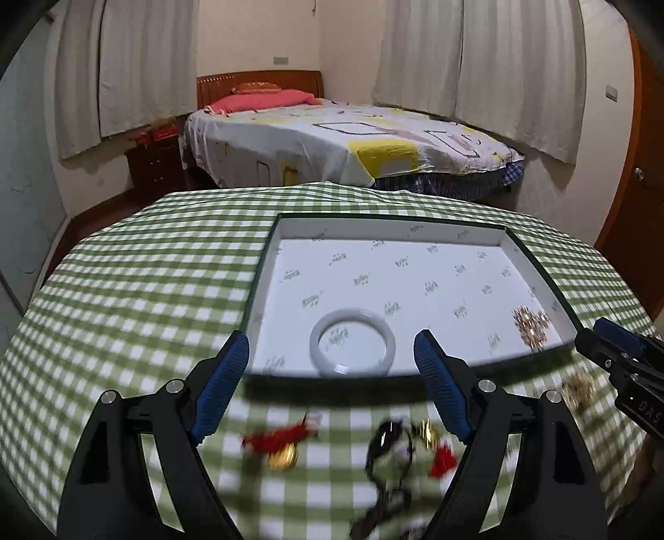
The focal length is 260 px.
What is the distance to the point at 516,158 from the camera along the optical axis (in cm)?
113.4

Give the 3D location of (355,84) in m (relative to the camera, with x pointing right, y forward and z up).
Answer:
(0.231, 2.034, 1.805)

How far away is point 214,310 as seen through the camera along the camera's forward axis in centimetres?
22.9

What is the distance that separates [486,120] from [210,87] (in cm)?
223.7

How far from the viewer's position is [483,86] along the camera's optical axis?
112.7cm

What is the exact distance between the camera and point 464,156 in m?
0.798

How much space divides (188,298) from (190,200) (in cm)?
33.1

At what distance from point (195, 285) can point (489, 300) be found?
0.326m

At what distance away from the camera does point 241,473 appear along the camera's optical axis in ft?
0.388

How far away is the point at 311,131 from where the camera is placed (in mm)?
602

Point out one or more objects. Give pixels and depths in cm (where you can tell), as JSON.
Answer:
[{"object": "red-and-gold charm", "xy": [282, 447], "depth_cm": 13.2}, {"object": "black bracelet", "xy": [386, 452]}, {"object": "green checked tablecloth", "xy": [145, 281], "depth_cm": 25.1}, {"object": "shallow white-lined box", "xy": [534, 266], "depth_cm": 25.5}, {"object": "bed", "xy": [352, 141], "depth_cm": 52.0}, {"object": "white bangle", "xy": [352, 347]}]

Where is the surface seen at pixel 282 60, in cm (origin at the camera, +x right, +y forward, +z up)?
(-51.1, 197.5, 215.8)

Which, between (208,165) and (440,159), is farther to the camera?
(208,165)

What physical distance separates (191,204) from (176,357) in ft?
1.029

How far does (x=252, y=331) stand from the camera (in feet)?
0.633

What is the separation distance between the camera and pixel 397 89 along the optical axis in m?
1.642

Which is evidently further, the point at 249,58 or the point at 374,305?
the point at 249,58

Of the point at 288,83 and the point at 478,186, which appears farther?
the point at 288,83
